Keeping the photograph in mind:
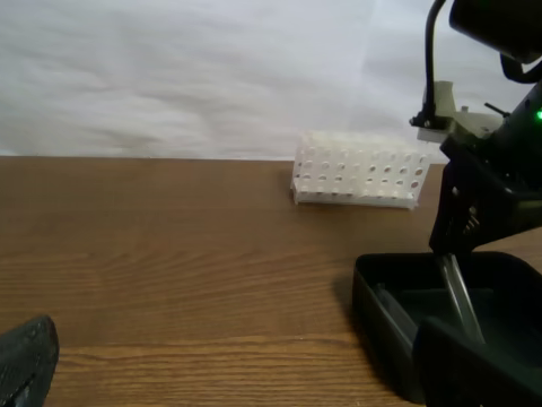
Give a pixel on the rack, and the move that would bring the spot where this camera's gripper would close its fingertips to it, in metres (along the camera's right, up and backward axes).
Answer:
(361,171), offset (0.133, 0.080, -0.420)

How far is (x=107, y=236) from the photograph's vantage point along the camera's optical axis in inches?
16.23

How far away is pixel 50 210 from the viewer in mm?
443

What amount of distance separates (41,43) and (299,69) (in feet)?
1.279

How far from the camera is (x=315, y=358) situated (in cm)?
30.9

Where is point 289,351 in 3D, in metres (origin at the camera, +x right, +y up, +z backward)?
(0.015, -0.125, -0.312)

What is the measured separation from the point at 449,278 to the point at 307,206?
0.230 metres

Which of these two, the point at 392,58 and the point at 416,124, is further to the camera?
the point at 392,58

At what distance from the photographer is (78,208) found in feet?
1.495

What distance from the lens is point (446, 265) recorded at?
33.8 cm

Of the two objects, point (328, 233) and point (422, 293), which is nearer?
point (422, 293)

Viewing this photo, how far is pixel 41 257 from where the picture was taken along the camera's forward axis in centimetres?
36.8

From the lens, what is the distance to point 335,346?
0.324 m

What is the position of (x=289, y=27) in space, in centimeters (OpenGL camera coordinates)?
(2.7, 26.5, -55.7)

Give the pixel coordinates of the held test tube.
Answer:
[460, 291]

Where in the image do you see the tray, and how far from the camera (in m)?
(392, 322), 0.303 m

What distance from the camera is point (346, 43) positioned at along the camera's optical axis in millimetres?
585

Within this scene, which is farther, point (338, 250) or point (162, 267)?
point (338, 250)

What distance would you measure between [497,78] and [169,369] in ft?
2.287

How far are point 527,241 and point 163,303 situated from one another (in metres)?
0.484
